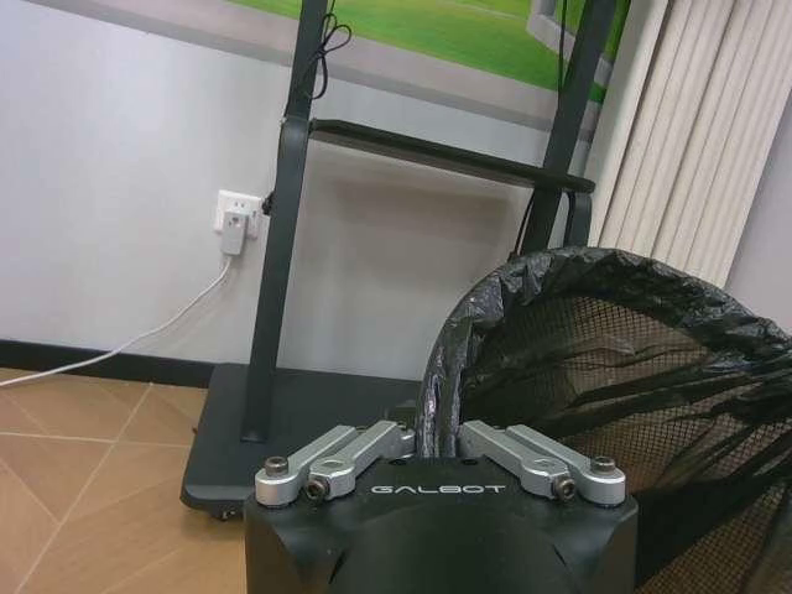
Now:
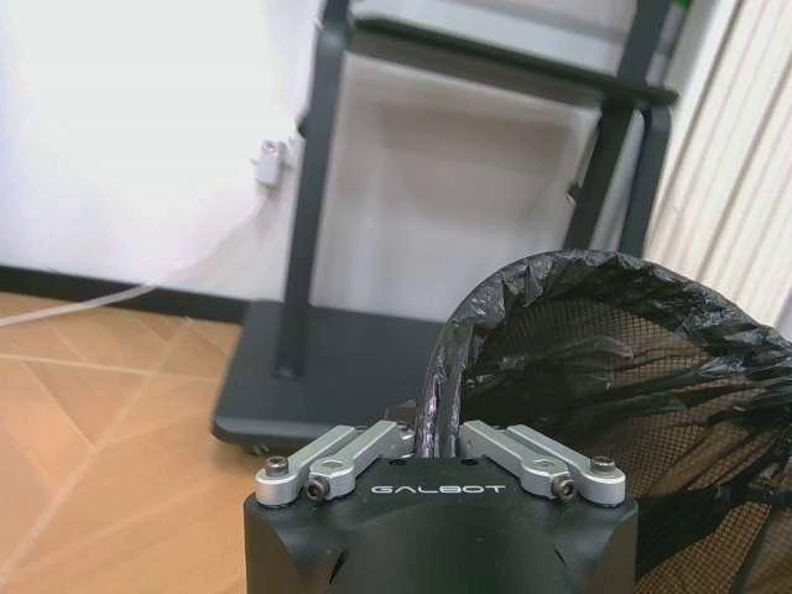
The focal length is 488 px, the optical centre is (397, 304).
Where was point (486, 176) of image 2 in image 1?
[436, 244]
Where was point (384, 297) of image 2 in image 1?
[343, 357]
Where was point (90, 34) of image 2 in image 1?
[65, 118]
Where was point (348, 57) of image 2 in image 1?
[308, 144]
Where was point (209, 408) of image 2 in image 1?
[177, 475]
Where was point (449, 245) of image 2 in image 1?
[404, 308]
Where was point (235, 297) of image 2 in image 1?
[198, 361]
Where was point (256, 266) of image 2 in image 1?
[220, 331]
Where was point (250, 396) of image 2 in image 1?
[219, 462]
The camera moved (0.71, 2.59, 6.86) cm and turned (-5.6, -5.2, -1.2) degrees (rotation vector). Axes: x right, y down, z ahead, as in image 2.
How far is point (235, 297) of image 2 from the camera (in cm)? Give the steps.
Same point in image 1: (198, 361)
Lens distortion: small
With the camera's turn undone = (198, 361) rotated by (5.6, 5.2, 1.2) degrees = (248, 308)
Disparity in x = 248 - 235 = 13 px
Pixels from centre = 248 - 397 = -149 px
Depth = (focal length × move right - pixels from centre × move ahead) / disparity = (488 × 0.71 - (-149) × 6.86) / 13 = (346.48 - (-1022.14)) / 13 = 1368.62 / 13 = 105.3 cm
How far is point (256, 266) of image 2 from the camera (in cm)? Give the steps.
Same point in image 1: (220, 331)
Lens distortion: small
With the camera's turn undone = (220, 331) rotated by (5.6, 5.2, 1.2) degrees = (269, 280)
Disparity in y = 280 - 266 = 14 px
Pixels from centre = 280 - 304 = -24 px
Depth = (focal length × move down - pixels from centre × move ahead) / disparity = (488 × 2.59 - (-24) × 6.86) / 14 = (1263.92 - (-164.64)) / 14 = 1428.56 / 14 = 102.0 cm
